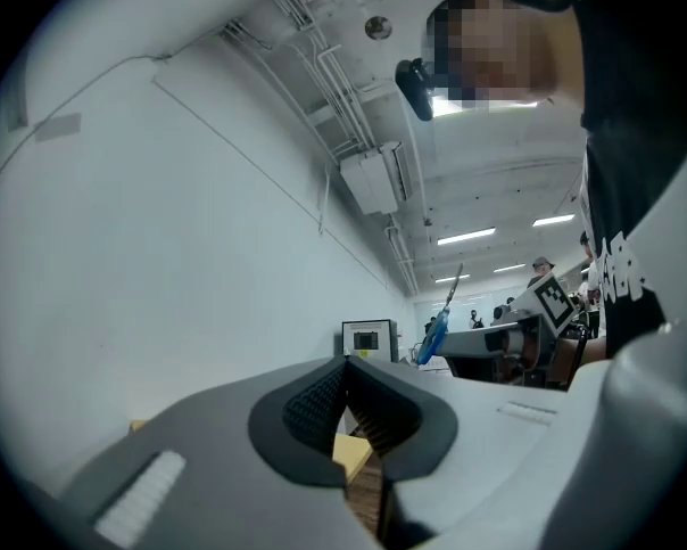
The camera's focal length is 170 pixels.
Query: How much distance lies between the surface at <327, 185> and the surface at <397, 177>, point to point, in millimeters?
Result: 912
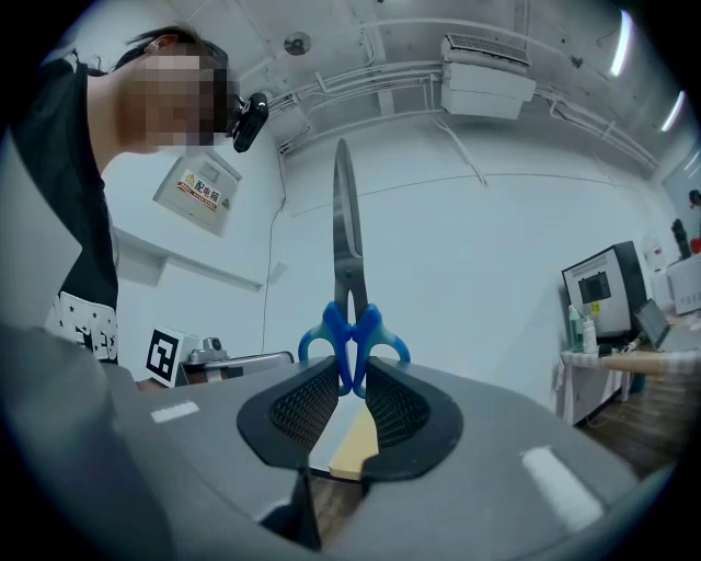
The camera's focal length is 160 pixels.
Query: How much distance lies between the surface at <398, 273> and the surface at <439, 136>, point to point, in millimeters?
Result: 1518
